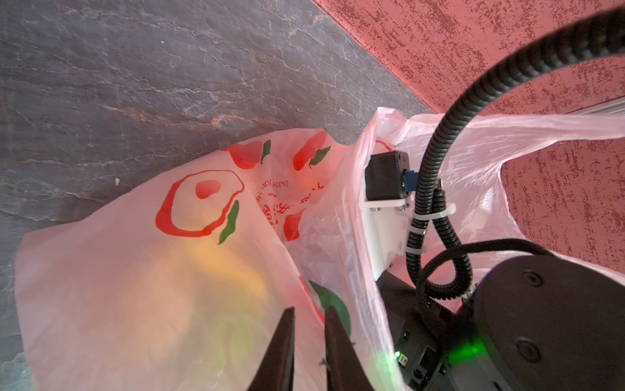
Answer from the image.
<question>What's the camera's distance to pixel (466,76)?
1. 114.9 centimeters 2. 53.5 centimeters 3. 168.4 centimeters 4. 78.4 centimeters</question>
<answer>2</answer>
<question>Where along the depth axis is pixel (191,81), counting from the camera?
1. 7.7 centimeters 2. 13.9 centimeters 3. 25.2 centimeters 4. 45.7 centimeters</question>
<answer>3</answer>
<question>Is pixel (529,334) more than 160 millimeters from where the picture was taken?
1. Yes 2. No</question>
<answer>2</answer>
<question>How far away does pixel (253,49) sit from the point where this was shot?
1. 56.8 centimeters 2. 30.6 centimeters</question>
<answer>2</answer>
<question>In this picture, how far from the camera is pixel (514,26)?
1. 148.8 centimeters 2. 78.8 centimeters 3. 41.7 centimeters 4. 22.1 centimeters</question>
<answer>3</answer>
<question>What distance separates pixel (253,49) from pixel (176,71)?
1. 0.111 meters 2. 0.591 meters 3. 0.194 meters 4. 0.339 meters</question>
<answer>1</answer>
